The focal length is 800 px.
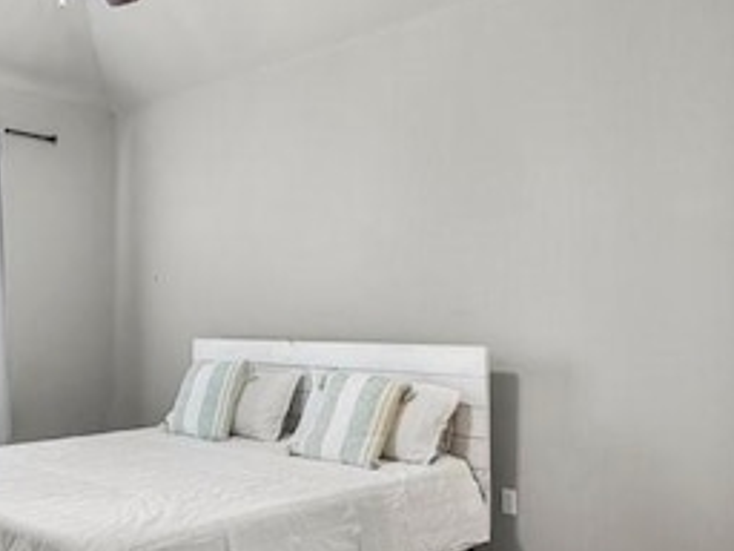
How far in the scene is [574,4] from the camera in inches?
150

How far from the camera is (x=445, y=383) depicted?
153 inches

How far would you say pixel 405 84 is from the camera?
4.31 metres

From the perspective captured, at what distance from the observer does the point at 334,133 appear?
4591mm

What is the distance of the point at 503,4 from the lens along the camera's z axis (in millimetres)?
4020

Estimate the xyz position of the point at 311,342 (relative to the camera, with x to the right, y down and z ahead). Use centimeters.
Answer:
(-34, 38, 445)

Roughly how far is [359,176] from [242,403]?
1388mm

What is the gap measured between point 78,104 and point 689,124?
13.0 feet

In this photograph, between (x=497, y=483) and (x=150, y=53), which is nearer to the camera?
(x=497, y=483)

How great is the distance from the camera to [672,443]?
11.4ft

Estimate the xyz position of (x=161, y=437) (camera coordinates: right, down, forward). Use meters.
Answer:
(-1.11, 0.87, 4.12)

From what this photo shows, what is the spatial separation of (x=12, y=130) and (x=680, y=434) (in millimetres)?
4293

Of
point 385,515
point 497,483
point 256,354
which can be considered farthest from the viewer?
point 256,354

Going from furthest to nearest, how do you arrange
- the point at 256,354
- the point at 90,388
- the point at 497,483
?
the point at 90,388, the point at 256,354, the point at 497,483

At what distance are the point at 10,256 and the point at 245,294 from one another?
162cm

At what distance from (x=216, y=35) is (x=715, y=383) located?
3242 millimetres

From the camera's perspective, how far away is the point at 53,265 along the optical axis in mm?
5324

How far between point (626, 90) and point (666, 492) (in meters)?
1.68

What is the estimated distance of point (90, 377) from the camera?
5.53m

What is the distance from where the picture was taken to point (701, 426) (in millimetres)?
3412

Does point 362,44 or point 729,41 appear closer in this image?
point 729,41

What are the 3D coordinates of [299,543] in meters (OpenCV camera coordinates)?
(-0.24, 0.93, 2.72)
